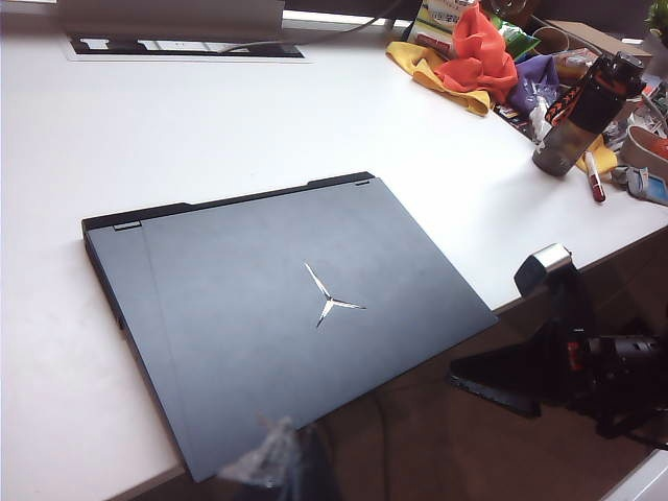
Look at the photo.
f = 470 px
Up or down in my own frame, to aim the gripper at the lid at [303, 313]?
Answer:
Move down.
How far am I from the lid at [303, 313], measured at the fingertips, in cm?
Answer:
Something like 36.5cm.
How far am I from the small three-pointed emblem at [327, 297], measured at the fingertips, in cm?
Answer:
Something like 38.6cm.
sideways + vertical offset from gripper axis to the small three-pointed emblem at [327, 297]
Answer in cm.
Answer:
Go 1.0cm left and 19.5cm down.
